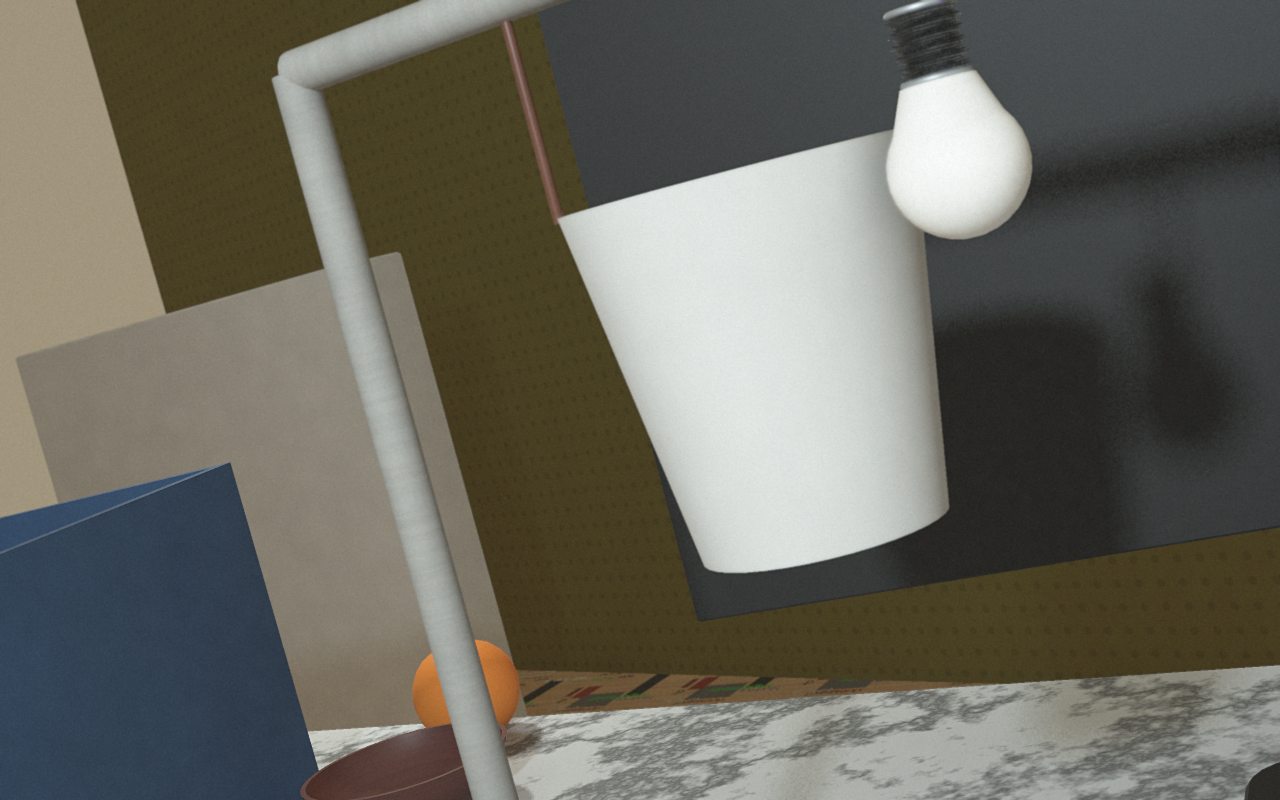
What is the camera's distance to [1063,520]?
664mm

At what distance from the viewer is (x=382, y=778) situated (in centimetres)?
105.6

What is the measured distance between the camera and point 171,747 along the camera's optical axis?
0.955m

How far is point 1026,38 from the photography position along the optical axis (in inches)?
25.07

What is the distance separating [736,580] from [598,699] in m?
3.621

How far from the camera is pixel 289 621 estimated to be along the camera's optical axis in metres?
3.021

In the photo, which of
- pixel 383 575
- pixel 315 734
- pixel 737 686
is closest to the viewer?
pixel 315 734

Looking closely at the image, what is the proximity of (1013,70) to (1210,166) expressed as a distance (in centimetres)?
7.8

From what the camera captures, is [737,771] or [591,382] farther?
[591,382]

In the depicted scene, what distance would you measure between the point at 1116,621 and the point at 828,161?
121.65 inches

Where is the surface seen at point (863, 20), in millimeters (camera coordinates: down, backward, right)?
(-143, -657, 84)

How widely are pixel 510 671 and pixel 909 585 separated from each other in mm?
492

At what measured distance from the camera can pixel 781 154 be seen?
67.8 cm

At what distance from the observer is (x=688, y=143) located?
2.269ft

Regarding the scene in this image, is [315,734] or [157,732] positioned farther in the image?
[315,734]

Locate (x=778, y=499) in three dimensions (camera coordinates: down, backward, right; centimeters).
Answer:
(2.3, -40.8, 3.2)

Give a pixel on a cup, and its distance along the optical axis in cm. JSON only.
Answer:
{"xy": [777, 352], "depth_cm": 39.8}

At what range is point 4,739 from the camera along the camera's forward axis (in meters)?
0.831
